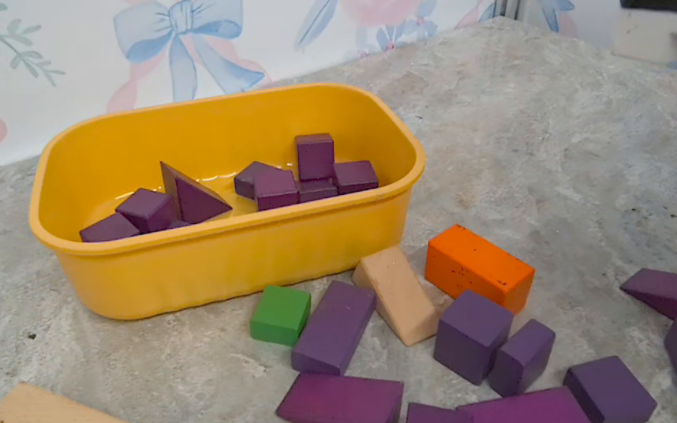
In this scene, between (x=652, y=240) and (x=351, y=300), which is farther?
(x=652, y=240)

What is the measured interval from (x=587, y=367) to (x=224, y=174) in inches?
11.62

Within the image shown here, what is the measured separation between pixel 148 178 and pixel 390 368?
0.795 feet

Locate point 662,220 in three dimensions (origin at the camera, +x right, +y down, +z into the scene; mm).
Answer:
(238, 8, 402)

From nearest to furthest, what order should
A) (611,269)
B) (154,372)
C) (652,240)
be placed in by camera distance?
(154,372) → (611,269) → (652,240)

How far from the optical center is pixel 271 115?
0.434 meters

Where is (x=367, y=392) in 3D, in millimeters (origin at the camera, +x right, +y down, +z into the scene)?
(14, 85, 259)

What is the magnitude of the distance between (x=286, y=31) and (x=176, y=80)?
144 millimetres

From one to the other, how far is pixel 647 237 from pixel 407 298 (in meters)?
0.192

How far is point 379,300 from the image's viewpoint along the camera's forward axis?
0.323m

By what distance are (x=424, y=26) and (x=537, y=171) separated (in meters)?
0.384

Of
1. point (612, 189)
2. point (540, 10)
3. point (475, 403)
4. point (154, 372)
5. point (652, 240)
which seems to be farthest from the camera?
point (540, 10)

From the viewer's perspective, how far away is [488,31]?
733 mm

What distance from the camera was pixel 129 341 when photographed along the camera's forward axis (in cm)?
30.9

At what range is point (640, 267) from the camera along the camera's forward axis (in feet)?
1.188

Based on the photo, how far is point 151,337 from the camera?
0.312m

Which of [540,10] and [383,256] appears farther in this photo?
[540,10]

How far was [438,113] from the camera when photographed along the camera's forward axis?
0.543 meters

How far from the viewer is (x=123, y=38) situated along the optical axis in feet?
1.735

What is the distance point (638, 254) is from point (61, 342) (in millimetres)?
379

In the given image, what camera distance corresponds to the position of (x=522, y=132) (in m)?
0.512

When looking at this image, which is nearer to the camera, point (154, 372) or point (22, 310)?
point (154, 372)

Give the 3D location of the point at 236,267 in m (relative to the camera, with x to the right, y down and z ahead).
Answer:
(-0.062, 0.032, 0.314)
